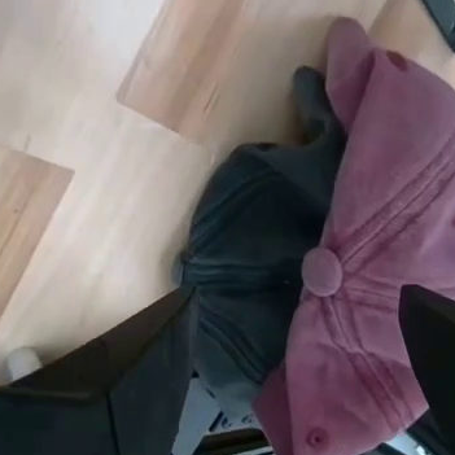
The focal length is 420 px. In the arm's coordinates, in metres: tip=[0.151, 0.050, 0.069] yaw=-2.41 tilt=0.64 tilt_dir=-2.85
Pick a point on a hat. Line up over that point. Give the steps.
Hat: pixel (337, 402)
Where the gripper would land: (162, 173)
Offset right in the image ≈ 0.026 m
Offset up in the image ≈ -0.073 m
Image right, in the arm's axes = (cos(yaw), sin(yaw)) = (cos(-2.41), sin(-2.41)) = (-0.744, -0.668)
Image up, in the arm's axes = (-sin(yaw), cos(yaw)) = (0.668, -0.744)
Move = offset right · image right + offset up · image up = 0.026 · (-0.744, -0.668) + (-0.073) · (0.668, -0.744) = (-0.068, 0.037) m
New position = tip + move = (0.151, 0.050) + (-0.068, 0.037) = (0.083, 0.087) m
Distance to move = √((-0.068)² + 0.037²) = 0.077 m
Lined up already (within 0.02 m)? 0.077 ≥ 0.02, so no
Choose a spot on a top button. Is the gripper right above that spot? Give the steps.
Top button: pixel (320, 262)
Where the gripper would land: (162, 173)
Offset right in the image ≈ 0.026 m
Offset up in the image ≈ -0.013 m
Image right, in the arm's axes = (cos(yaw), sin(yaw)) = (cos(-2.41), sin(-2.41)) = (-0.744, -0.668)
Image up, in the arm's axes = (-sin(yaw), cos(yaw)) = (0.668, -0.744)
Move = offset right · image right + offset up · image up = 0.026 · (-0.744, -0.668) + (-0.013) · (0.668, -0.744) = (-0.028, -0.008) m
New position = tip + move = (0.151, 0.050) + (-0.028, -0.008) = (0.123, 0.042) m
Distance to move = √((-0.028)² + (-0.008)²) = 0.029 m
Lined up (within 0.02 m)? 0.029 ≥ 0.02, so no
